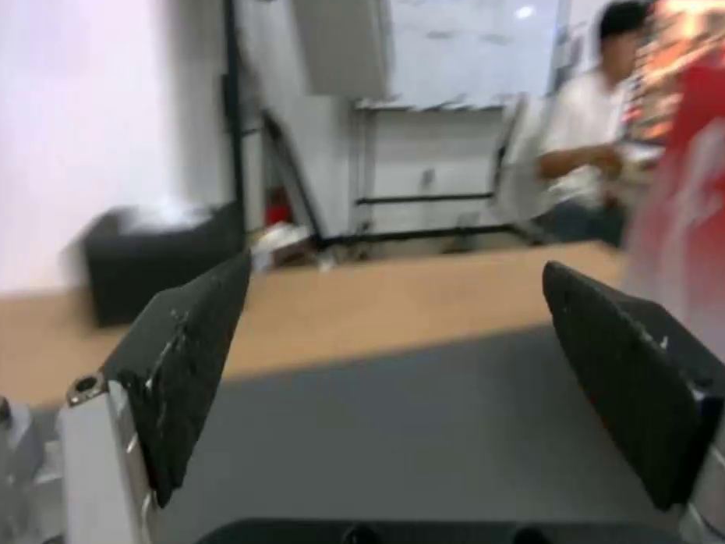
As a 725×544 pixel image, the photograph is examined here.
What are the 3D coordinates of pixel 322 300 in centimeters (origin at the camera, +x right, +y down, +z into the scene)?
(-6.7, 3.5, 63.4)

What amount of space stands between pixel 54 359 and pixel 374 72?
1.409 m

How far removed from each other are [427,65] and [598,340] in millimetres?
3052

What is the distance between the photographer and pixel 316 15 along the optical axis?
5.377 ft

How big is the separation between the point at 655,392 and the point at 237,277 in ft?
0.361

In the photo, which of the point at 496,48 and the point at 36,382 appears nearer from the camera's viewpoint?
the point at 36,382

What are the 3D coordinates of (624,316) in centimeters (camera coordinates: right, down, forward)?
(6.2, 0.8, 8.8)

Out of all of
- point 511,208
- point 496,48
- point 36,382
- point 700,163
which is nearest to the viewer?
point 700,163

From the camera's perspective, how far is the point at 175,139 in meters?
0.684

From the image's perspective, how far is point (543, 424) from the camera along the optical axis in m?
0.432

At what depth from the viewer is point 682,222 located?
0.307 m

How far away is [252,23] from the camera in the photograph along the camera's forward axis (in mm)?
2589

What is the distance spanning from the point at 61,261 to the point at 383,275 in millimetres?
529

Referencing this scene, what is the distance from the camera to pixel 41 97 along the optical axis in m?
0.538

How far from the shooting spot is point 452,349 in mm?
538

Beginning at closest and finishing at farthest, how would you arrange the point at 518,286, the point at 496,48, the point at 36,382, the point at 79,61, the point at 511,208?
1. the point at 36,382
2. the point at 79,61
3. the point at 518,286
4. the point at 511,208
5. the point at 496,48

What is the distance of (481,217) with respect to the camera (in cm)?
324.1

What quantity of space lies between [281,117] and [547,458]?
2.764 m

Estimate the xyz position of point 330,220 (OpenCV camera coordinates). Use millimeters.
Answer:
(-270, -322, 3186)

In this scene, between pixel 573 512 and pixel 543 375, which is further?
pixel 543 375

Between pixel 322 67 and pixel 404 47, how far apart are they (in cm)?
122.3

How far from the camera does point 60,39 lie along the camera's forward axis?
0.527 metres

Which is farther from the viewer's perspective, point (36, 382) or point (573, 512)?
point (36, 382)
